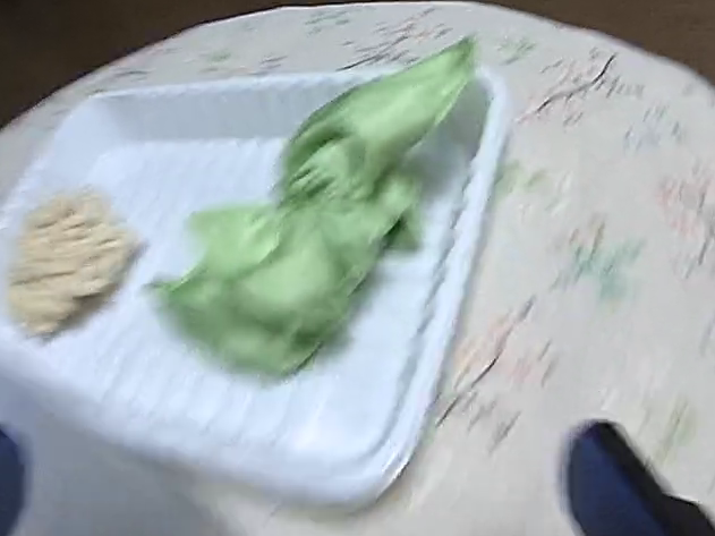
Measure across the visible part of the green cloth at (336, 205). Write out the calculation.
Actual size ≈ 15.3 cm
Edges: (195, 340), (467, 82)
Size in the image = √((467 − 195)² + (340 − 82)²) = 375 px
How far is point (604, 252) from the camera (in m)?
0.249
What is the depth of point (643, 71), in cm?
29.6
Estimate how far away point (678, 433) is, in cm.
19.5
